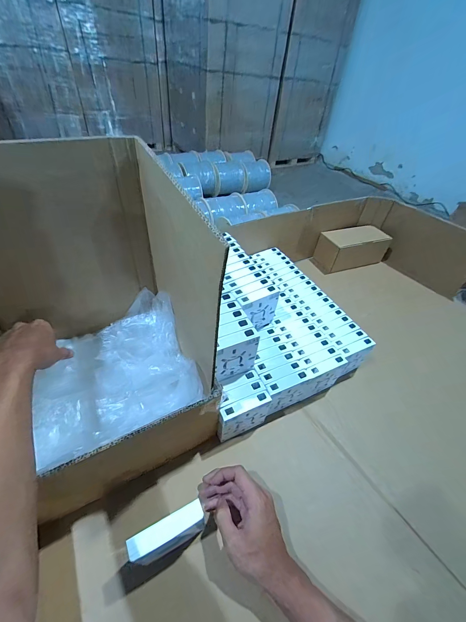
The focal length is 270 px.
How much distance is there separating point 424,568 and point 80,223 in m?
0.696

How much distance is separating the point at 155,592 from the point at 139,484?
12.1cm

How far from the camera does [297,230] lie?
2.552ft

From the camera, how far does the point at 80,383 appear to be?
42.4 cm

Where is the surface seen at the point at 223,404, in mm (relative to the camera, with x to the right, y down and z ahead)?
(-14, 144, 409)

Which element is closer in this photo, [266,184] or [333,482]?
[333,482]

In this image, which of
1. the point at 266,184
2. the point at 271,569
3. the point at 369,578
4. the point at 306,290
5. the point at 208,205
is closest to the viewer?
the point at 271,569

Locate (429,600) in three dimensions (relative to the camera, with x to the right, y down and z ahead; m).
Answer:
(0.246, 0.362, 0.332)

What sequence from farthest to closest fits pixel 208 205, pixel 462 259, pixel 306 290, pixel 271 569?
pixel 208 205
pixel 462 259
pixel 306 290
pixel 271 569

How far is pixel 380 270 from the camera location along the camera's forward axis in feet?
2.195

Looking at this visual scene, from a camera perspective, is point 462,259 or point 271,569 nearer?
point 271,569

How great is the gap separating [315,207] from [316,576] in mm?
751

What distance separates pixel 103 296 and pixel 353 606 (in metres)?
0.593

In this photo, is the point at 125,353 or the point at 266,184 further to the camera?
the point at 266,184

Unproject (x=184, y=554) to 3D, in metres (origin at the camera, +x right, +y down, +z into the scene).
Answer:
(-0.064, 0.321, 0.350)

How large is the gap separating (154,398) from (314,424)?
11.67 inches

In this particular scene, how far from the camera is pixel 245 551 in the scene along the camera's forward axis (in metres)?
0.309

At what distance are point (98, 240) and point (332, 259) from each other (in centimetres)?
64.2

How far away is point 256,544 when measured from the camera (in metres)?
0.312

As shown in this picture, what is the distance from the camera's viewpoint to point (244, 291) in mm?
478

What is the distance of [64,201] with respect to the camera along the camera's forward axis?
0.384 meters

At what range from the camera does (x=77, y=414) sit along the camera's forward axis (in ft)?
1.265

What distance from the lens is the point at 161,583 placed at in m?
0.332
